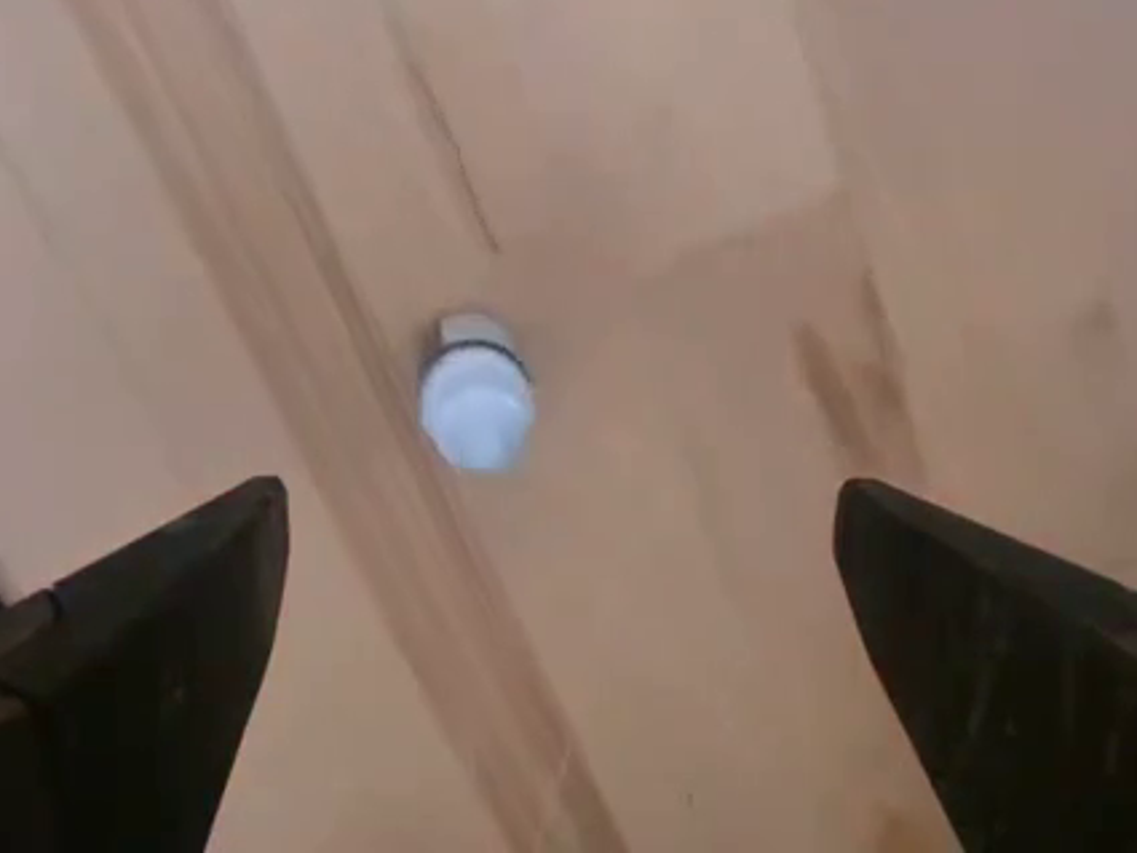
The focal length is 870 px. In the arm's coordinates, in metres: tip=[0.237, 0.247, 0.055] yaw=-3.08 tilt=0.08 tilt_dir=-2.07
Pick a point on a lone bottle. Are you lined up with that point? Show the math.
Lone bottle: pixel (477, 394)
Spot straight below the gripper: (542, 370)
Error right in the picture ~ -0.013 m
Error up in the picture ~ 0.003 m
Picture right, in the arm's axes = (cos(yaw), sin(yaw)) = (cos(-3.08), sin(-3.08)) = (-0.998, -0.062)
Picture up, in the arm's axes = (-sin(yaw), cos(yaw)) = (0.062, -0.998)
Move = error right * picture right + error up * picture up = -0.013 * (-0.998, -0.062) + 0.003 * (0.062, -0.998) = (0.013, -0.002) m
Target = tip + move = (0.237, 0.247) + (0.013, -0.002) = (0.250, 0.245) m
Length of the move = sqrt(0.013**2 + (-0.002)**2) = 0.013 m
Lined up (within 0.02 m)? 0.013 < 0.02, so yes
